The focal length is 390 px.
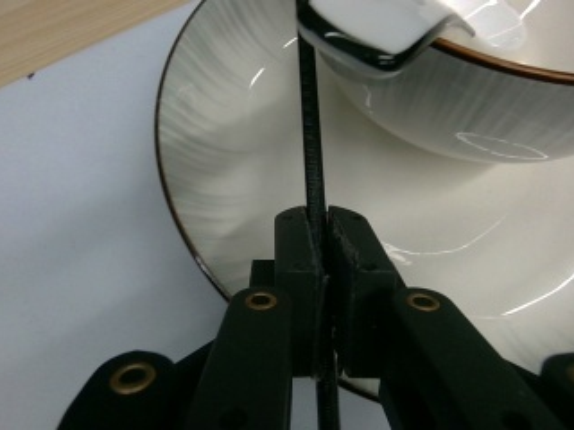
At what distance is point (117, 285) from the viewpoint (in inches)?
5.14

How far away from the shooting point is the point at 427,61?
0.077m

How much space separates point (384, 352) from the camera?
73 mm

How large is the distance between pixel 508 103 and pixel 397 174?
0.060 metres

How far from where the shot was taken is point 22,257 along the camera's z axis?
135 mm

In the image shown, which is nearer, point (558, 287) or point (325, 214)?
point (325, 214)

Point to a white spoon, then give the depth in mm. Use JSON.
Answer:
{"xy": [379, 27], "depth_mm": 53}

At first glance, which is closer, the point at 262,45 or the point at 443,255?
the point at 443,255

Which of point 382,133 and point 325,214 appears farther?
point 382,133

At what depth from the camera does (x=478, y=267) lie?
126 mm

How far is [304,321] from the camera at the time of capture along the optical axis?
7.5 cm

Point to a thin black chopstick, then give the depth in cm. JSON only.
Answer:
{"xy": [311, 135], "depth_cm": 10.1}

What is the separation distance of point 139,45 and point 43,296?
11.3 cm

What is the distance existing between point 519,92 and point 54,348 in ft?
0.476

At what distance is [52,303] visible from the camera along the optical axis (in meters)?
0.128

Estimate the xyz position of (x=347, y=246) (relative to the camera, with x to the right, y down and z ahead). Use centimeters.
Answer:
(1.3, 0.7, 8.4)

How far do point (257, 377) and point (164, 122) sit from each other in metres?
0.091

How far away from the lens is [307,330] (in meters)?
0.075

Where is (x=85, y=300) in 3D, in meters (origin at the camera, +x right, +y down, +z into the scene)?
(-0.068, 0.029, 0.129)
